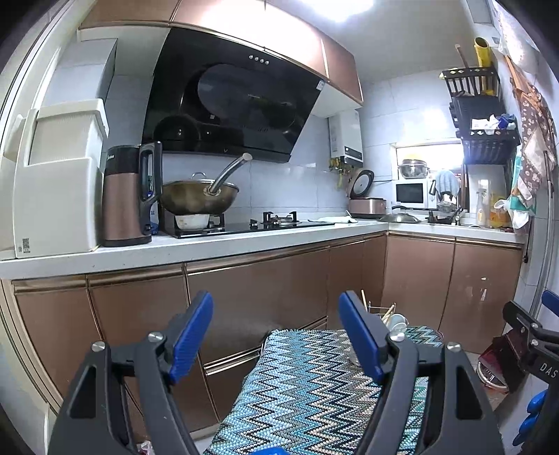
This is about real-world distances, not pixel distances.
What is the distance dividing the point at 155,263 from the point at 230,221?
2.526ft

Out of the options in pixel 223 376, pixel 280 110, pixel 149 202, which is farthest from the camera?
pixel 280 110

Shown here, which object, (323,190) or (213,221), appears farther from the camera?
(323,190)

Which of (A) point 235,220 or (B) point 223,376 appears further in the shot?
(A) point 235,220

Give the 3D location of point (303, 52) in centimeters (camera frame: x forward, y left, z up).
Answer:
(88.1, -15.2, 104.0)

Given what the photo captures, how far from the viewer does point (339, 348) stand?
580 millimetres

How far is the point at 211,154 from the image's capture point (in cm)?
106.9

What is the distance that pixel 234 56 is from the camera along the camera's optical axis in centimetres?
68.9

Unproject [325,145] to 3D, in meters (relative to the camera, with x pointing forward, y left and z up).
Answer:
(1.649, -0.409, 0.752)

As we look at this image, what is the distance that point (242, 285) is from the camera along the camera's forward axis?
24.19 inches

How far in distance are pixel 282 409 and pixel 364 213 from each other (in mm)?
1551

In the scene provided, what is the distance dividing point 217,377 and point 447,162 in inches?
81.61

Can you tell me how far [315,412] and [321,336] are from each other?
320mm

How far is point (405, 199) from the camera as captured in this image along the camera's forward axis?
1.566m

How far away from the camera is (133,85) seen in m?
0.744

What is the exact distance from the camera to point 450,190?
111.3cm

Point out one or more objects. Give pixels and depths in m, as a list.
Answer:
- kettle (128, 196): 0.439 m
- holder (391, 316): 0.472 m
- wok (199, 197): 0.677 m

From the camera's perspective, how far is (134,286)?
1.366ft
